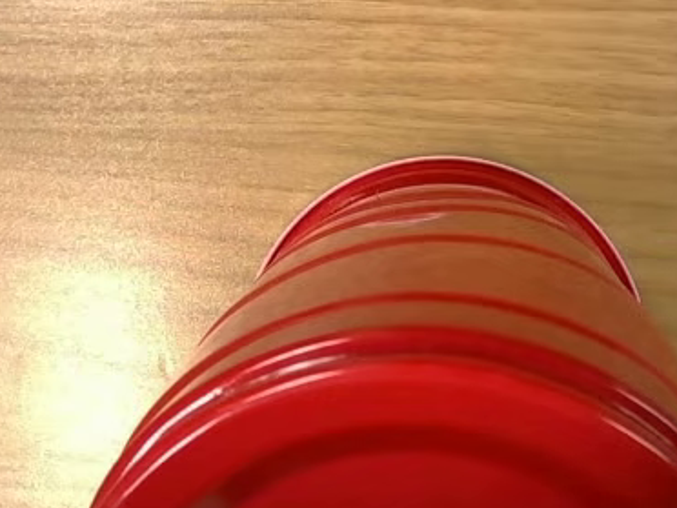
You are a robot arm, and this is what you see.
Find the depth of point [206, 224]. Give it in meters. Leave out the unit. 0.174
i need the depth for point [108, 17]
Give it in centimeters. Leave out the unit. 17.2
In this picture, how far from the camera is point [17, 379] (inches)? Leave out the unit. 7.3
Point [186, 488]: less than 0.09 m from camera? Yes
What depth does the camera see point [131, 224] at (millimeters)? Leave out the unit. 176
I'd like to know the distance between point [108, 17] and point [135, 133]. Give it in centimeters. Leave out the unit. 2.7
